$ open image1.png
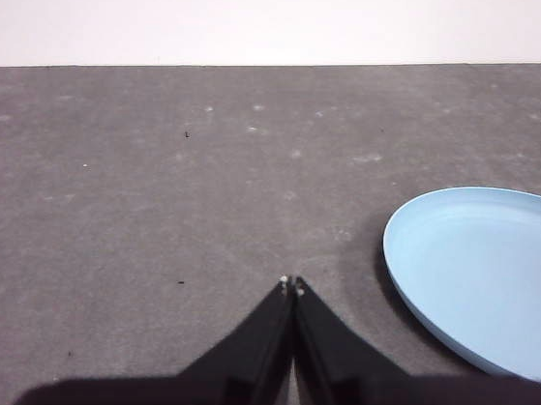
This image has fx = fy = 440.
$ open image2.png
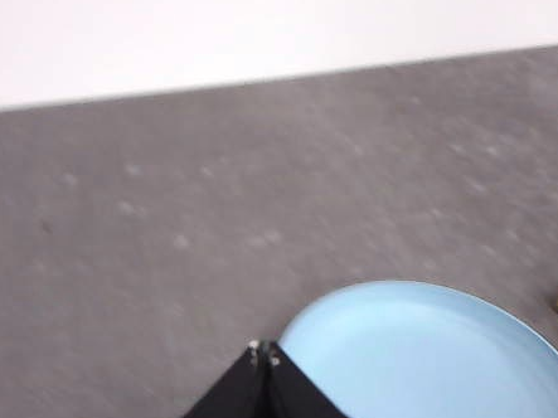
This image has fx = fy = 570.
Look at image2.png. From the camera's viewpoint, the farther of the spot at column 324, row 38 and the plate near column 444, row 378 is the spot at column 324, row 38.
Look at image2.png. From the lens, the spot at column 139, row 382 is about 15 in away.
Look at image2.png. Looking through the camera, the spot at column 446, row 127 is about 29 in away.
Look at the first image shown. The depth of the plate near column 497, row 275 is 12 in.
